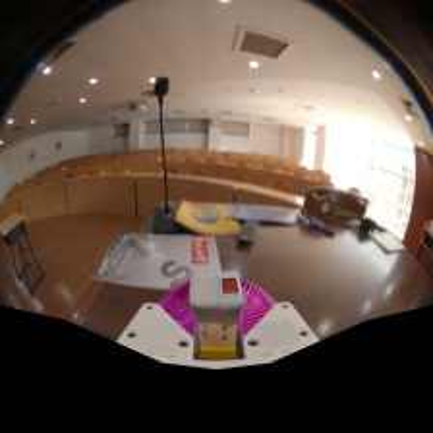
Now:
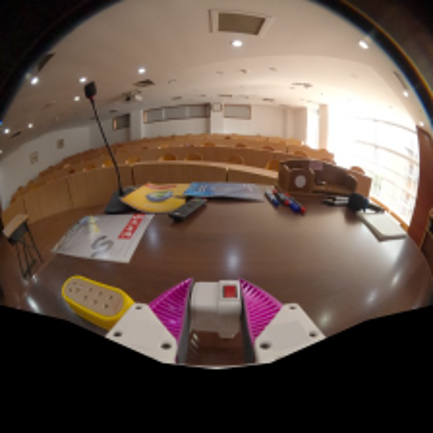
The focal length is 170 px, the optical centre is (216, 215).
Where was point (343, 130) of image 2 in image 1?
[339, 150]
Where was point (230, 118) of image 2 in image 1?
[229, 135]
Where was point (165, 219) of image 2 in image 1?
[229, 242]
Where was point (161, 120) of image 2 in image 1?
[160, 132]
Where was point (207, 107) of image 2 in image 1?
[207, 122]
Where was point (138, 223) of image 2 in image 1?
[204, 246]
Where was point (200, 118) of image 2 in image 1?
[198, 133]
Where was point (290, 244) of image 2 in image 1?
[337, 261]
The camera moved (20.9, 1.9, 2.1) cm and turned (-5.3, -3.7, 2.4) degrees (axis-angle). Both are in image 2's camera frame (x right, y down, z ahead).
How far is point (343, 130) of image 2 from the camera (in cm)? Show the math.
In image 1: (339, 150)
Lens distortion: too large to triangulate
Depth ≈ 367.2 cm
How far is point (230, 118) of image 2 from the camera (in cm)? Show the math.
In image 1: (229, 135)
Lens distortion: too large to triangulate
Depth ≈ 614.1 cm
